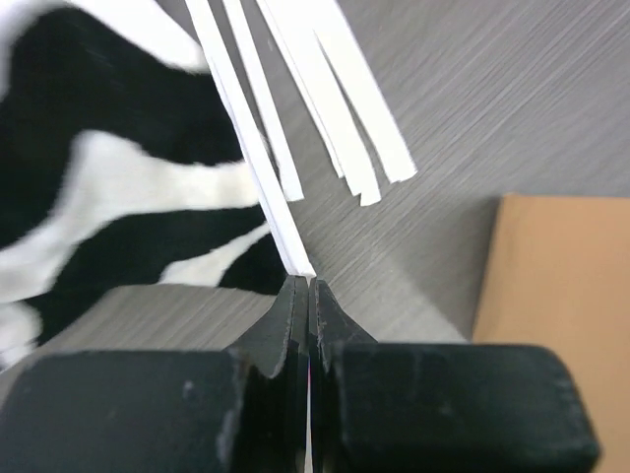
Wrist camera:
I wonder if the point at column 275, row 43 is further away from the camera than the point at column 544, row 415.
Yes.

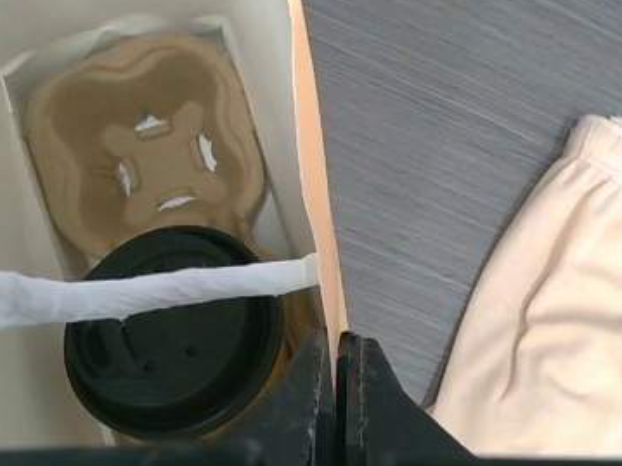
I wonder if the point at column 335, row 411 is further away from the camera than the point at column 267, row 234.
No.

